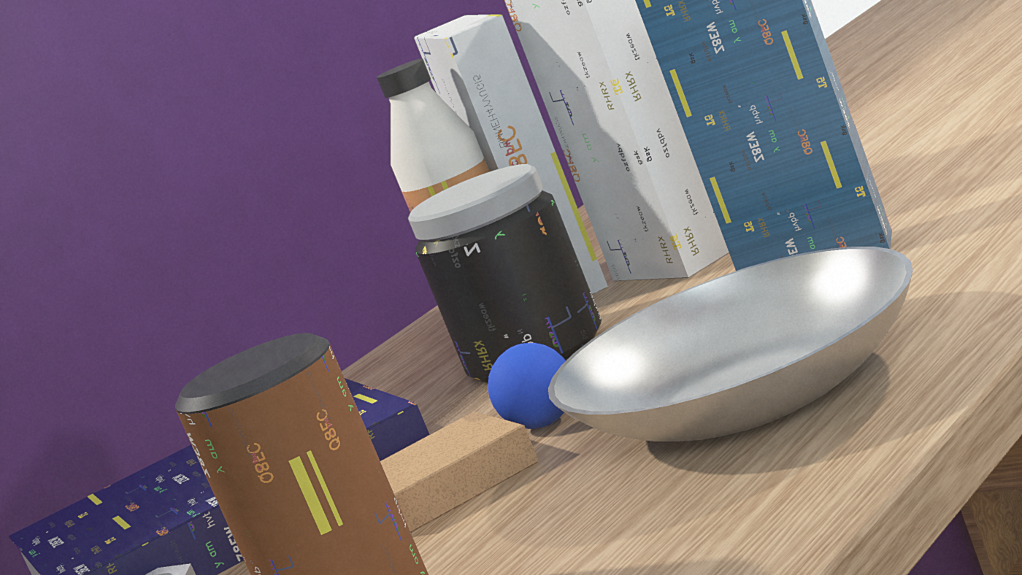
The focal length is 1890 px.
Measured from the camera, the bowl seen at (736, 346) is 36.2 inches away.
The range from the camera to the box seen at (456, 465) is 34.6 inches.
Of the pair the ball seen at (525, 384) and the spot at pixel (977, 51), the one farther out is the spot at pixel (977, 51).
From the viewpoint of this photo, the jar seen at (503, 268) is 40.2 inches away.
